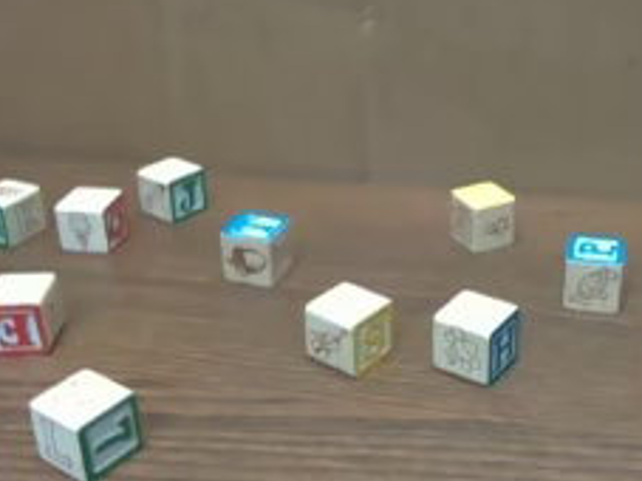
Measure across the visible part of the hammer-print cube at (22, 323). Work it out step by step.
Physical size ≈ 3.9 cm
Edge pixels: (22, 275), (22, 355)
Size in pixels = 355 − 275 = 80 px
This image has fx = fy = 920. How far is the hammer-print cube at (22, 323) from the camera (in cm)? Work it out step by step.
Depth = focal length × physical size / size in pixels = 920 × 3.9 / 80 = 44.9 cm
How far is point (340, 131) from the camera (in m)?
0.65
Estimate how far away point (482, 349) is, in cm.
42.5
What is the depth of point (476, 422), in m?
0.41
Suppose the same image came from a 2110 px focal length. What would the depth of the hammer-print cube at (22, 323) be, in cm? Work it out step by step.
Depth = focal length × physical size / size in pixels = 2110 × 3.9 / 80 = 102.9 cm
